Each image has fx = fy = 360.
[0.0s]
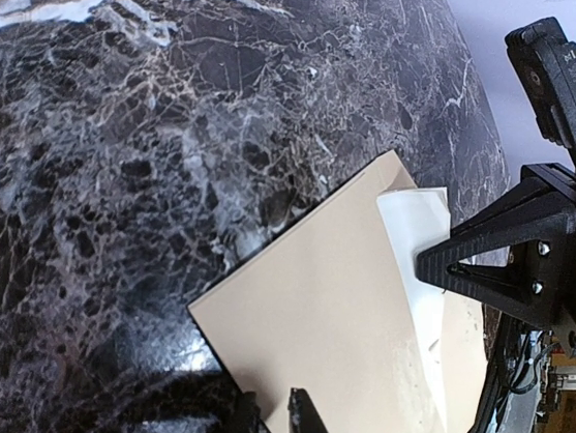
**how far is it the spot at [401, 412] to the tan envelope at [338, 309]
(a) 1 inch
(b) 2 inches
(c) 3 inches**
(c) 3 inches

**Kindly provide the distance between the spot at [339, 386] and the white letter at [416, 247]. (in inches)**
3 inches

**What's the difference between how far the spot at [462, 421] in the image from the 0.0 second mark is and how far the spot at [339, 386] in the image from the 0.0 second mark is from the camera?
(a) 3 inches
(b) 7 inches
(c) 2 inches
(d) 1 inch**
(a) 3 inches

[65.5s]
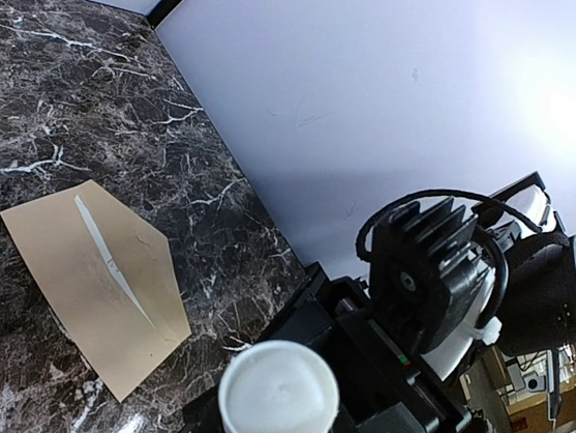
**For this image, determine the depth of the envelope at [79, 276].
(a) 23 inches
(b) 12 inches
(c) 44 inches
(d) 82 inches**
(b) 12 inches

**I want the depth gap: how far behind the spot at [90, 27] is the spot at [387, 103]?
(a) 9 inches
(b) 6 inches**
(b) 6 inches

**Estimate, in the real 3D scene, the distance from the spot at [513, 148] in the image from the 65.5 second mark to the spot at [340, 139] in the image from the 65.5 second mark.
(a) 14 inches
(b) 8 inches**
(a) 14 inches

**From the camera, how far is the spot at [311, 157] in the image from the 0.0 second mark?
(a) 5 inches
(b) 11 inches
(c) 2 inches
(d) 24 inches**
(a) 5 inches

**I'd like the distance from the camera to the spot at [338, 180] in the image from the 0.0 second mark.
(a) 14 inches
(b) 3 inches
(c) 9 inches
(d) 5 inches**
(d) 5 inches

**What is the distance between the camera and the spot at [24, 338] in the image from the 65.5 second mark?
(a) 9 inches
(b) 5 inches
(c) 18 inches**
(a) 9 inches

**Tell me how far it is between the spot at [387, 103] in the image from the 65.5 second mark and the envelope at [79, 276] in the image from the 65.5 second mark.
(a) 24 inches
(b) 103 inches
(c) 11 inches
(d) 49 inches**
(a) 24 inches

